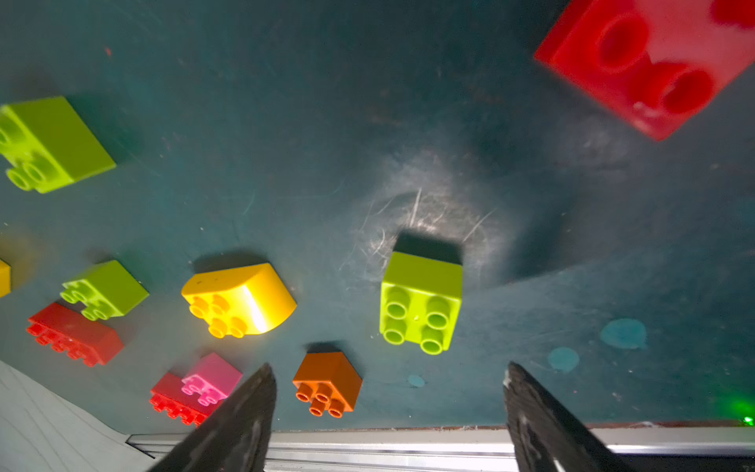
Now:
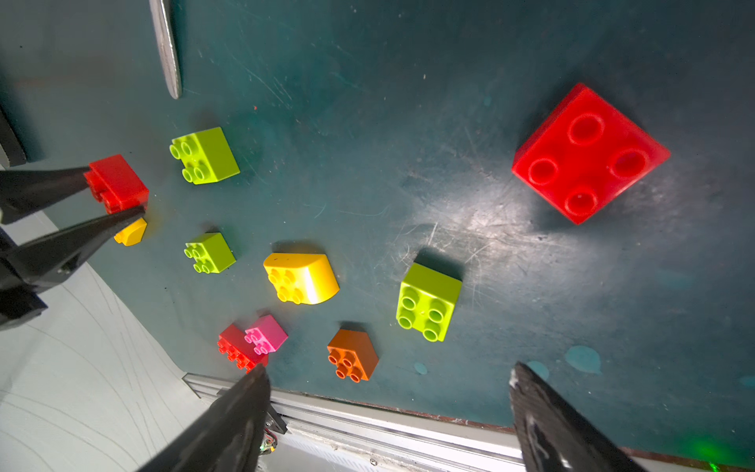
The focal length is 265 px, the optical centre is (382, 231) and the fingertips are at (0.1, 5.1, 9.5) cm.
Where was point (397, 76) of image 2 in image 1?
out of view
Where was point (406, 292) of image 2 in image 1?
[391, 296]
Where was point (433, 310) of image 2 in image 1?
[434, 313]
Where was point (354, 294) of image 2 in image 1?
[318, 307]
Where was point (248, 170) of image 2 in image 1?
[128, 161]
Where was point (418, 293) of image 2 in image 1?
[407, 293]
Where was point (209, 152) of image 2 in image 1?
[47, 138]
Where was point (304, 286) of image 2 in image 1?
[245, 312]
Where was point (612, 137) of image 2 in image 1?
out of view
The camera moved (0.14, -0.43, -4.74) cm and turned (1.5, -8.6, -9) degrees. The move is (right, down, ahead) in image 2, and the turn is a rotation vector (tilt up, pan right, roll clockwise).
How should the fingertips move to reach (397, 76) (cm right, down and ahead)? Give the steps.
Same point in image 1: out of view, so can't triangulate
Depth ≈ 11.9 cm
Right of the camera ≈ 0.7 cm
Down from the camera ≈ -6.5 cm
From the fingertips = (right, down, depth) - fingertips = (0.7, -6.5, 11.9) - (0.1, 5.1, 9.5) = (0.6, -11.6, 2.4) cm
Between the fingers? no
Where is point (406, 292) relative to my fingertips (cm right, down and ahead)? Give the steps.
Same point in image 1: (391, 296)
Lens distortion: small
With the camera's turn undone = (391, 296) rotated by (-1.5, 8.6, 9) degrees = (420, 308)
Parallax in y = 308 - 292 = 16 px
Pixels from centre = 308 - 231 = 77 px
Depth = (focal length × move down - pixels from centre × move ahead) / parallax = (265 × (-0.43) - 77 × (-4.74)) / 16 = (-113.95 - (-364.98)) / 16 = 251.03 / 16 = 15.7 cm
Right of the camera ≈ 1.4 cm
Down from the camera ≈ 3.4 cm
From the fingertips = (right, down, depth) - fingertips = (1.4, 3.4, 15.7) - (0.1, 5.1, 9.5) = (1.3, -1.7, 6.2) cm
Between the fingers? no
